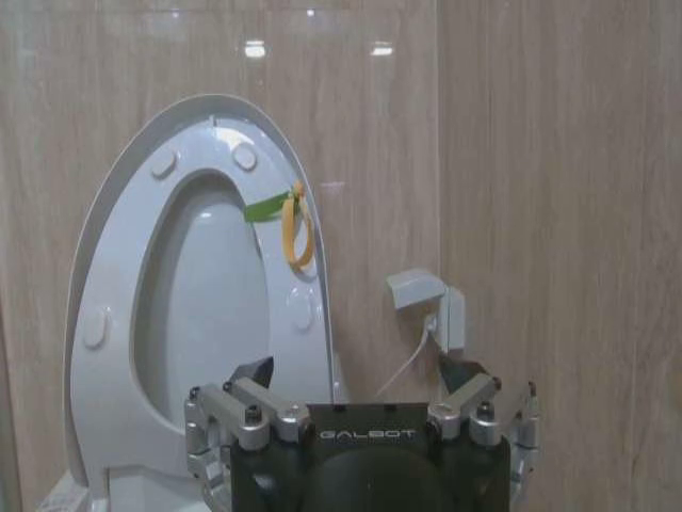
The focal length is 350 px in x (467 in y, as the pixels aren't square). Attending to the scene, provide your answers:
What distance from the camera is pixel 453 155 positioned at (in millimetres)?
764

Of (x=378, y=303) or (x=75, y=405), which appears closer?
(x=75, y=405)

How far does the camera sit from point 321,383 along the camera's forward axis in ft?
1.401

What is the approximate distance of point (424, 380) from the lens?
773 millimetres

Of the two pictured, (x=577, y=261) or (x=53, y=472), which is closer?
(x=577, y=261)

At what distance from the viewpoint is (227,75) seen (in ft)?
2.582

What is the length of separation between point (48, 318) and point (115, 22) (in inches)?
20.72

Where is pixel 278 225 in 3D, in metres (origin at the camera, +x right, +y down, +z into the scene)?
(-0.094, -0.039, 0.499)

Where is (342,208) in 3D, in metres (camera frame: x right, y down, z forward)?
(-0.001, -0.091, 0.782)

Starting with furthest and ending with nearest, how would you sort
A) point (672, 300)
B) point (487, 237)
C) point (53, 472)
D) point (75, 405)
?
point (53, 472) → point (487, 237) → point (75, 405) → point (672, 300)

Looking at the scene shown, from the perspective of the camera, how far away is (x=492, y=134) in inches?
23.41

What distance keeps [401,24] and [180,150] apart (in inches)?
21.63

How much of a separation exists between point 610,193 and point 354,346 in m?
0.536

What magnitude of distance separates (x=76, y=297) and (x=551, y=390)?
0.675 metres

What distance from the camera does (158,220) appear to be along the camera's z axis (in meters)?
0.522

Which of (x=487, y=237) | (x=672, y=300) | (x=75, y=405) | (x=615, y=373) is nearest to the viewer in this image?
(x=672, y=300)

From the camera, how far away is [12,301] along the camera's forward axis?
2.465 ft

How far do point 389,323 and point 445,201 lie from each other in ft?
0.814

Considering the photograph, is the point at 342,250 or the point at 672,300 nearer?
the point at 672,300

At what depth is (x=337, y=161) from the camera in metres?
0.784

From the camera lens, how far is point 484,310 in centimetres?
63.1

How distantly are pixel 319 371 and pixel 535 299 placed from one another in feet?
1.028

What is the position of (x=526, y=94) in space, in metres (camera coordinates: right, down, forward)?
(0.269, -0.183, 0.494)
